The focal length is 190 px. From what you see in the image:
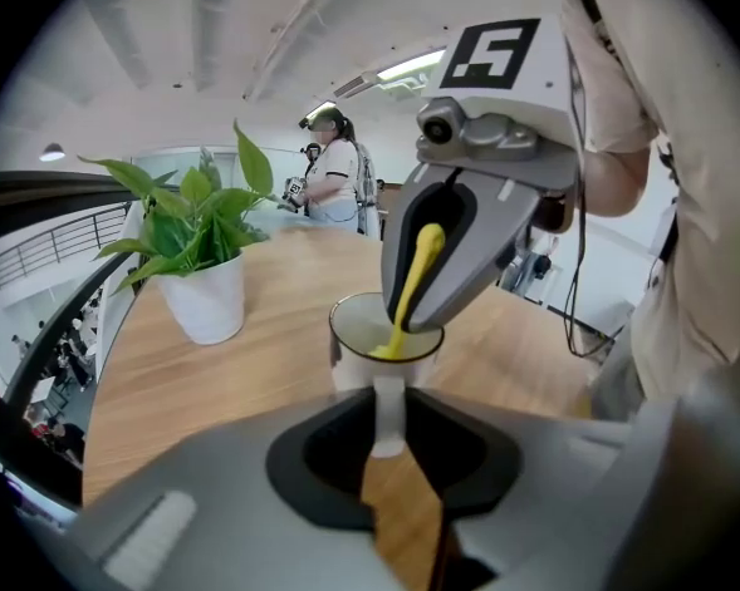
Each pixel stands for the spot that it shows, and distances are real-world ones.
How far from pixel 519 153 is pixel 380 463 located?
9.09 inches

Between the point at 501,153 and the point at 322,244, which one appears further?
the point at 322,244

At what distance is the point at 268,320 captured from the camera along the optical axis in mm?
260

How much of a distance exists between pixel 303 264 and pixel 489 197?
460 millimetres

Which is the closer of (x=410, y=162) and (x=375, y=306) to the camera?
(x=375, y=306)

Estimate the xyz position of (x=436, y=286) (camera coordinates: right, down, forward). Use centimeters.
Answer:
(3.5, -0.5, 9.7)

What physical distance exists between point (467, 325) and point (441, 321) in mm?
253

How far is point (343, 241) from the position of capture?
0.771 metres

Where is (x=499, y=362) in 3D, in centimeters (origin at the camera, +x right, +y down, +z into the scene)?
(18.9, 10.0, 23.5)

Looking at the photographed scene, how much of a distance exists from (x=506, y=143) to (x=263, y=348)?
286 millimetres

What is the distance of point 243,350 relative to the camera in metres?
0.202

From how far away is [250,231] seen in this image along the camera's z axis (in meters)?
0.241

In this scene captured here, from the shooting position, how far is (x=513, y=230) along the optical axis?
0.241 ft

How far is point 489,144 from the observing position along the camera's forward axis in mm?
74

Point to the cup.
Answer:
[354, 369]

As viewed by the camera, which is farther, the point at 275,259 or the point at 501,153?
the point at 275,259

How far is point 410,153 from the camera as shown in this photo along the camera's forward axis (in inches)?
141.90

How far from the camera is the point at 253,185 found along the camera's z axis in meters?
0.171
